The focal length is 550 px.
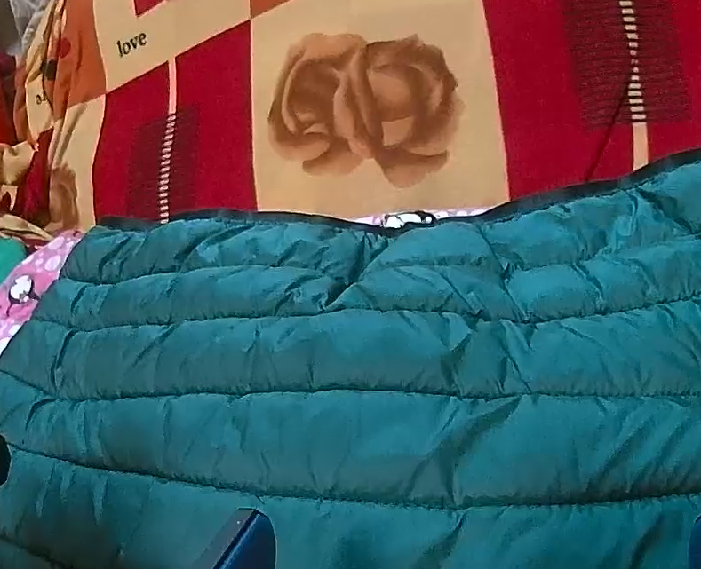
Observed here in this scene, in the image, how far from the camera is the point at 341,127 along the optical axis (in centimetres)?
53.3

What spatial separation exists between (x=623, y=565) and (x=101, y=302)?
303 millimetres

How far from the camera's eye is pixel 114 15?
656mm

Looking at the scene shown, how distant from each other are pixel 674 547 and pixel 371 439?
0.096 m

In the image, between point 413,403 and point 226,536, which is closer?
point 226,536

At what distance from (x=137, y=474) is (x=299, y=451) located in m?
0.071

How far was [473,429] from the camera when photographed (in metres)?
0.160

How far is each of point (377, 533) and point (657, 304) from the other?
13.5 centimetres

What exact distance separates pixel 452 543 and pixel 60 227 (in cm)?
75.5

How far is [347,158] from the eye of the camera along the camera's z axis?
531 mm

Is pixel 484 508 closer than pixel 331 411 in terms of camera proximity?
Yes

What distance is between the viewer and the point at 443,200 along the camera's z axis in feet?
1.623

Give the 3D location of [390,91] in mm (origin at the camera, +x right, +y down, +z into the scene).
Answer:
(32, -188, 510)

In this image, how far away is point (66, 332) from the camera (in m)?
0.299

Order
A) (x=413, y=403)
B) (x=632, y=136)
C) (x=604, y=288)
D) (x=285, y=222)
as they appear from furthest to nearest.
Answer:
(x=632, y=136)
(x=285, y=222)
(x=604, y=288)
(x=413, y=403)

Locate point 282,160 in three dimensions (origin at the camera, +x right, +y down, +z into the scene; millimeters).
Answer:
(-74, -130, 563)

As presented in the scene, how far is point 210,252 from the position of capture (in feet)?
0.980

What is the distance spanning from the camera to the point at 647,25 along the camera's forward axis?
0.408m

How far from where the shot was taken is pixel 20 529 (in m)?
0.194

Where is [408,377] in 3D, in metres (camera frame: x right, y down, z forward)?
(0.019, 0.032, 0.183)

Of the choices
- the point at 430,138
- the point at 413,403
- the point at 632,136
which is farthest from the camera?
the point at 430,138

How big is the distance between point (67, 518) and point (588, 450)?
196mm

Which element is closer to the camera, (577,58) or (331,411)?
(331,411)
